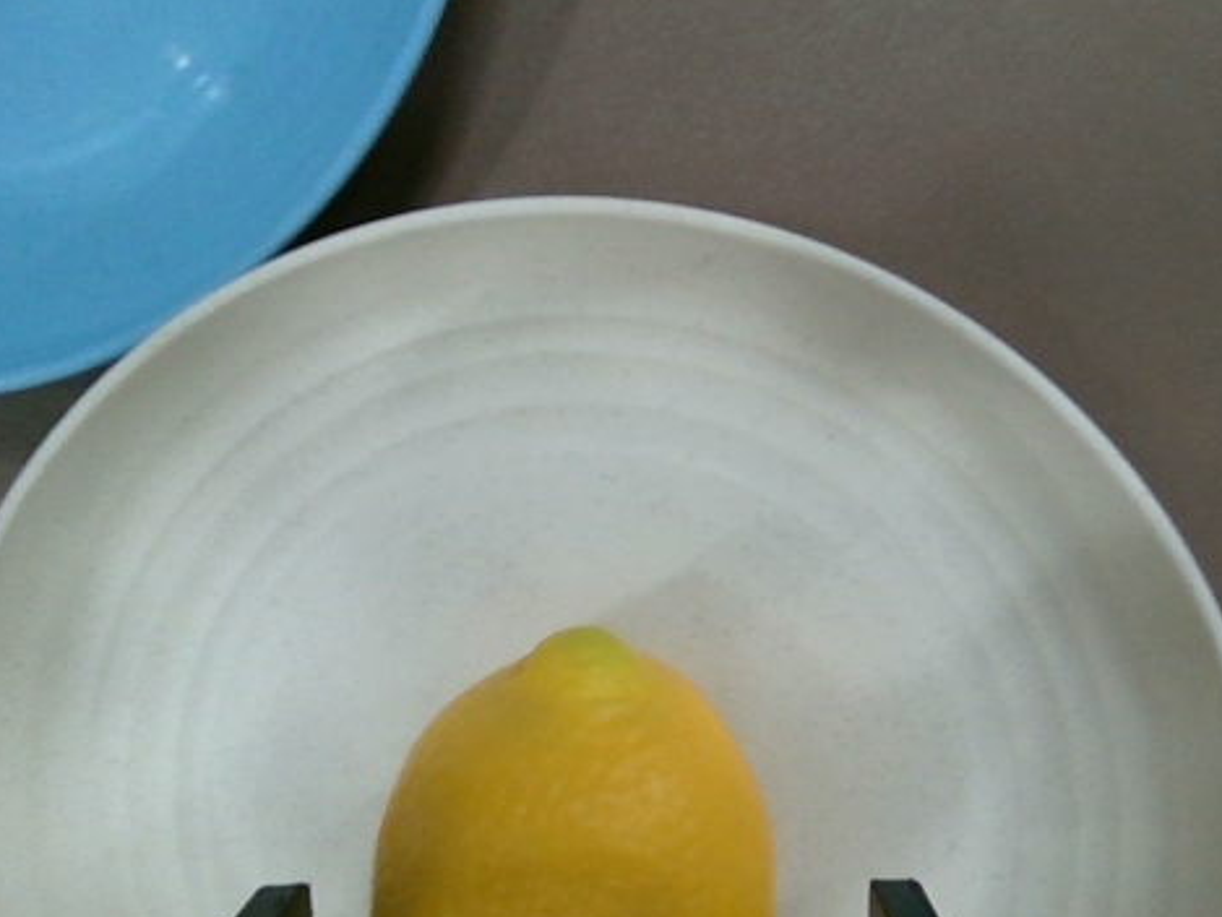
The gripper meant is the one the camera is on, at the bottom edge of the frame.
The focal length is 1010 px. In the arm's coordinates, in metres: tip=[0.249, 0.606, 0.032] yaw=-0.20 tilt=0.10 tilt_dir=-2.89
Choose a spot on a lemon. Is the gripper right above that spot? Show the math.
Lemon: at (574, 910)
Going straight down, the gripper lands at: (591, 905)
Offset right in the picture ≈ 0.003 m
Offset up in the picture ≈ 0.013 m
Picture right, in the arm's axes = (cos(yaw), sin(yaw)) = (cos(-0.20), sin(-0.20)) = (0.980, -0.199)
Picture up, in the arm's axes = (-sin(yaw), cos(yaw)) = (0.199, 0.980)
Move = offset right × picture right + offset up × picture up = 0.003 × (0.980, -0.199) + 0.013 × (0.199, 0.980) = (0.006, 0.012) m
Target = tip + move = (0.249, 0.606) + (0.006, 0.012) = (0.255, 0.618) m
Distance to move = √(0.006² + 0.012²) = 0.013 m
Lined up (within 0.02 m)? 0.013 < 0.02, so yes
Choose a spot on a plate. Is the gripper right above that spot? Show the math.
Plate: at (1017, 616)
Going straight down, the gripper lands at: (591, 905)
Offset right in the picture ≈ 0.070 m
Offset up in the picture ≈ 0.045 m
Picture right, in the arm's axes = (cos(yaw), sin(yaw)) = (cos(-0.20), sin(-0.20)) = (0.980, -0.199)
Picture up, in the arm's axes = (-sin(yaw), cos(yaw)) = (0.199, 0.980)
Move = offset right × picture right + offset up × picture up = 0.070 × (0.980, -0.199) + 0.045 × (0.199, 0.980) = (0.078, 0.030) m
Target = tip + move = (0.249, 0.606) + (0.078, 0.030) = (0.327, 0.636) m
Distance to move = √(0.078² + 0.030²) = 0.084 m
Lined up (within 0.02 m)? 0.084 ≥ 0.02, so no
